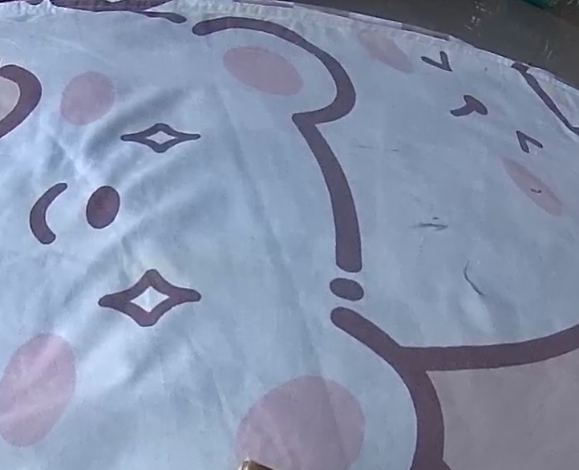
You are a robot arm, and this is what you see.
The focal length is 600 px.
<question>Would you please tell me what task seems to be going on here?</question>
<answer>No particular task is clear, though the camera is looking over a spread-out cloth that may be about to be handled.</answer>
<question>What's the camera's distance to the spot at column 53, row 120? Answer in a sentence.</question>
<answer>Measured from the camera, the spot at column 53, row 120 is 284 mm away.</answer>
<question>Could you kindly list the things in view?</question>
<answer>A printed cartoon cloth, a dark surface behind it, and a small tan tip at the bottom edge</answer>
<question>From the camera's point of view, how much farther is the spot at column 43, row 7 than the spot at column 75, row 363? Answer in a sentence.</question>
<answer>The range offset of the spot at column 43, row 7 beyond the spot at column 75, row 363 is 158 mm.</answer>
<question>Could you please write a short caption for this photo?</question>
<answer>A pale cloth printed with cartoon characters, pink spots and sparkle shapes is spread out flat.</answer>
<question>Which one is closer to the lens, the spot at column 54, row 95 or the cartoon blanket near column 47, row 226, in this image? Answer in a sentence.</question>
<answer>Between the spot at column 54, row 95 and the cartoon blanket near column 47, row 226, the lens is nearest to the cartoon blanket near column 47, row 226.</answer>
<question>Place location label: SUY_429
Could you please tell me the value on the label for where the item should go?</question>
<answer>The place location label reads SUY_429.</answer>
